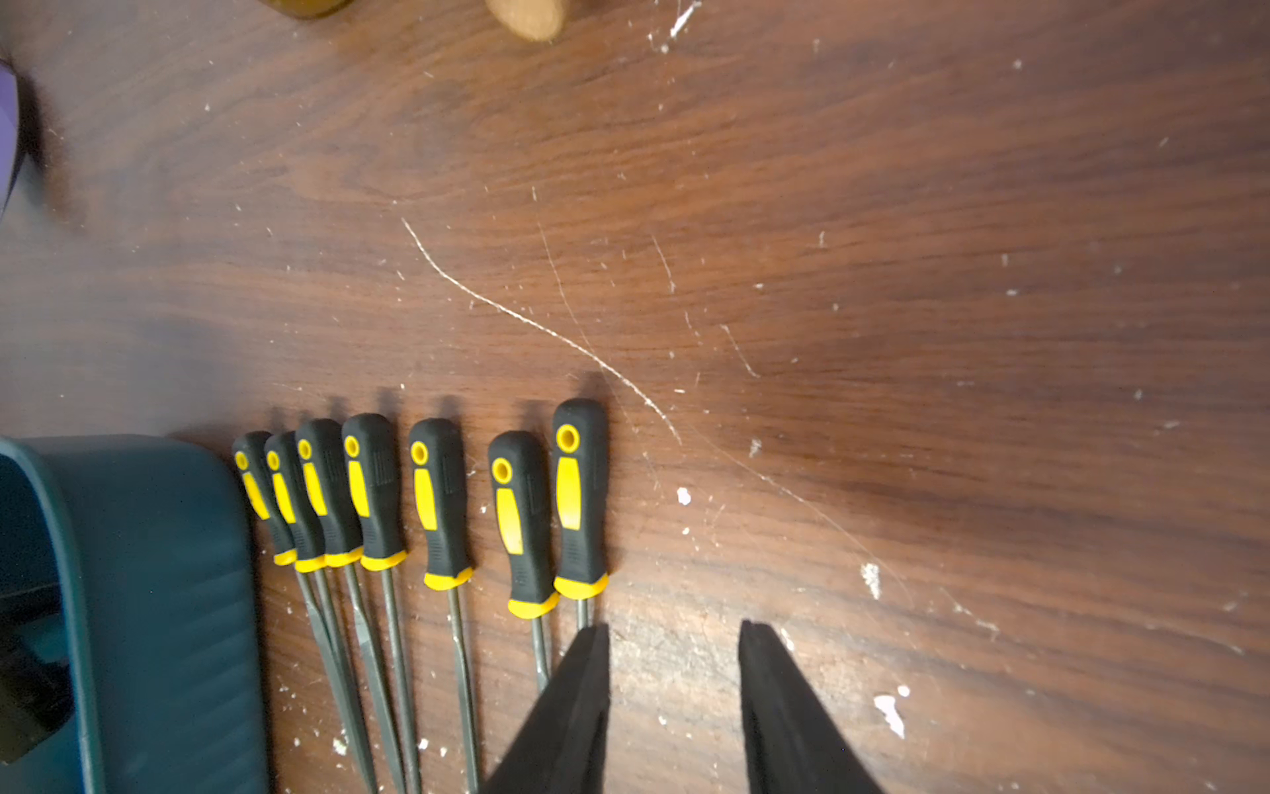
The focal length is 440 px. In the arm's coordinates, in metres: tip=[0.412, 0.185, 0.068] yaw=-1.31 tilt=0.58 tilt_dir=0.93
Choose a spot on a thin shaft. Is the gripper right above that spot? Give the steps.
Thin shaft: at (456, 607)
Where the gripper would land: (727, 571)
Gap right in the picture: about -0.112 m
Gap up in the picture: about -0.030 m
Picture right, in the arm's axes = (cos(yaw), sin(yaw)) = (cos(-1.31), sin(-1.31)) = (0.258, -0.966)
Picture up, in the arm's axes = (-sin(yaw), cos(yaw)) = (0.966, 0.258)
Move = gap right * picture right + gap up * picture up = -0.112 * (0.258, -0.966) + (-0.030) * (0.966, 0.258) = (-0.058, 0.100) m
Target = tip + move = (0.412, 0.185) + (-0.058, 0.100) = (0.354, 0.285) m
Length of the move = sqrt((-0.058)^2 + 0.100^2) = 0.116 m
Lined up (within 0.02 m)? 0.116 >= 0.02, so no
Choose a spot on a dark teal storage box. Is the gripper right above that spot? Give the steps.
Dark teal storage box: at (126, 519)
Where the gripper would land: (727, 571)
Gap right in the picture: about -0.271 m
Gap up in the picture: about -0.003 m
Picture right, in the arm's axes = (cos(yaw), sin(yaw)) = (cos(-1.31), sin(-1.31)) = (0.258, -0.966)
Picture up, in the arm's axes = (-sin(yaw), cos(yaw)) = (0.966, 0.258)
Move = gap right * picture right + gap up * picture up = -0.271 * (0.258, -0.966) + (-0.003) * (0.966, 0.258) = (-0.073, 0.261) m
Target = tip + move = (0.412, 0.185) + (-0.073, 0.261) = (0.339, 0.446) m
Length of the move = sqrt((-0.073)^2 + 0.261^2) = 0.271 m
Lined up (within 0.02 m)? 0.271 >= 0.02, so no
